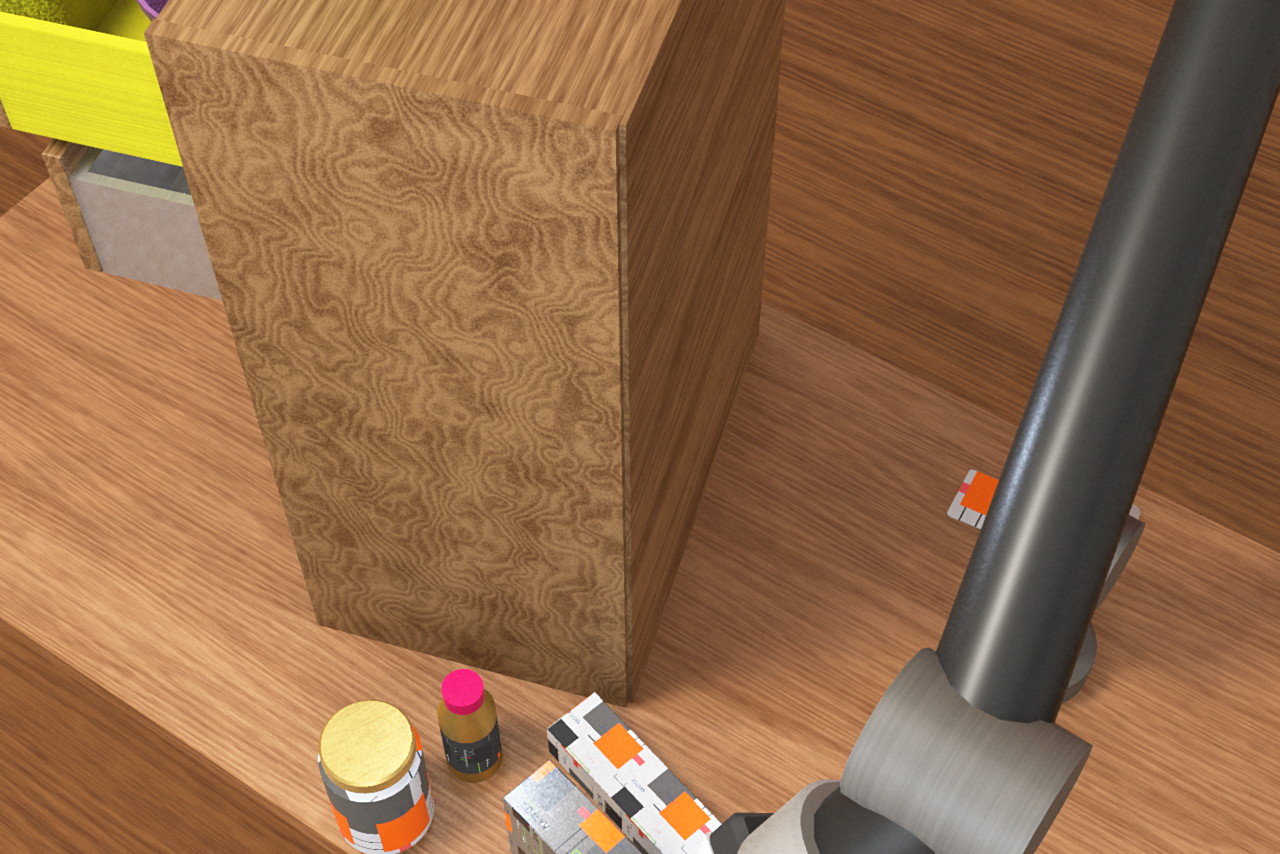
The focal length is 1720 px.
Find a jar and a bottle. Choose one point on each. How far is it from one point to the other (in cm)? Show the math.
Jar: at (376, 777), depth ≈ 117.2 cm
Bottle: at (469, 727), depth ≈ 123.2 cm
Offset across the image ≈ 6.2 cm
Depth offset = 123.2 − 117.2 = 6.0 cm
Straight-line distance = √(offset across the image² + depth offset²) = √(6.2² + 6.0²) = 8.6 cm
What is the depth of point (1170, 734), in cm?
131.9
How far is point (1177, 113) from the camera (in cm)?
74.0
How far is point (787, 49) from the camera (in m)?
3.077
